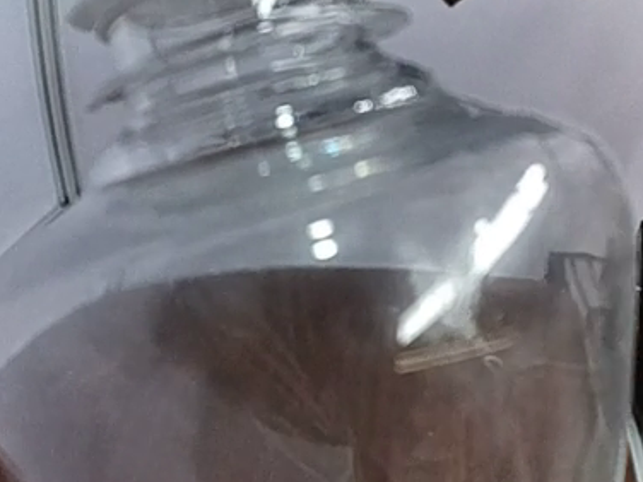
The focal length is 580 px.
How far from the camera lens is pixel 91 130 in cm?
77.0

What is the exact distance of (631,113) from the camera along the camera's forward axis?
597 millimetres

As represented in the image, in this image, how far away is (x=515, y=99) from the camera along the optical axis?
62.1 cm

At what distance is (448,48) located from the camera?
23.87 inches

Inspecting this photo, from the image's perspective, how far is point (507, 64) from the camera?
60.1 cm

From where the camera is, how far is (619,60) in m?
0.57

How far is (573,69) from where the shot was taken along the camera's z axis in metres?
0.59
